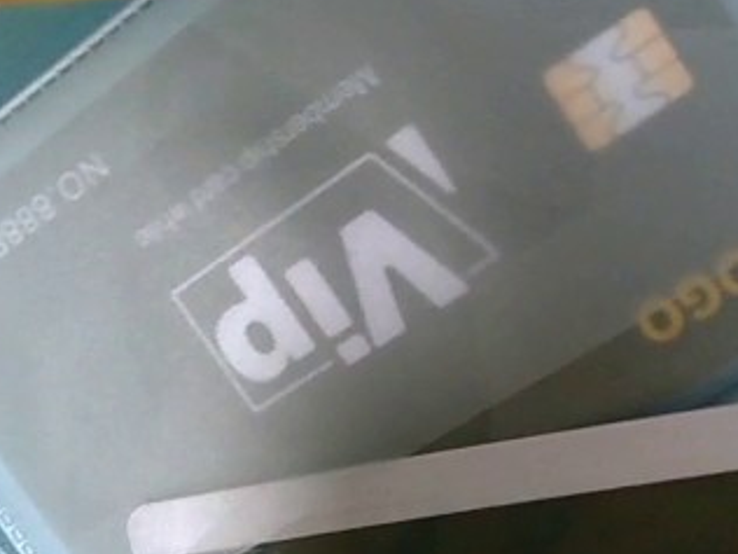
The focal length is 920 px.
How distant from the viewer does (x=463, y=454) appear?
0.088m

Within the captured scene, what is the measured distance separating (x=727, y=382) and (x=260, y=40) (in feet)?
0.190

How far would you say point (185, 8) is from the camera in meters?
0.095

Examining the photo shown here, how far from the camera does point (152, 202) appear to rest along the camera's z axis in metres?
0.097

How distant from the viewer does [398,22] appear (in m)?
0.092

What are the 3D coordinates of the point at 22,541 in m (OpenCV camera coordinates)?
(-0.039, 0.030, 0.106)

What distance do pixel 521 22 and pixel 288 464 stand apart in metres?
0.051

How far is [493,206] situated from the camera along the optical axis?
92 millimetres

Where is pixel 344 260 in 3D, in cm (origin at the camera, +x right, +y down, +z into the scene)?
(-0.2, -0.2, 9.5)

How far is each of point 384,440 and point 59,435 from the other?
0.117ft

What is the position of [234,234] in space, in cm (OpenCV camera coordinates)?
(-1.4, -0.4, 9.6)

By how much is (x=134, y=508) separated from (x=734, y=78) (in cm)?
7.7

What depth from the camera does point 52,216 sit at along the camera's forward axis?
10.0 centimetres

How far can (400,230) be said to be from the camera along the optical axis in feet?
0.306

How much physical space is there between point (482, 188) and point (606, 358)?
0.070ft

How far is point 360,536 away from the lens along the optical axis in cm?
9.1

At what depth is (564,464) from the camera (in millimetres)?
85
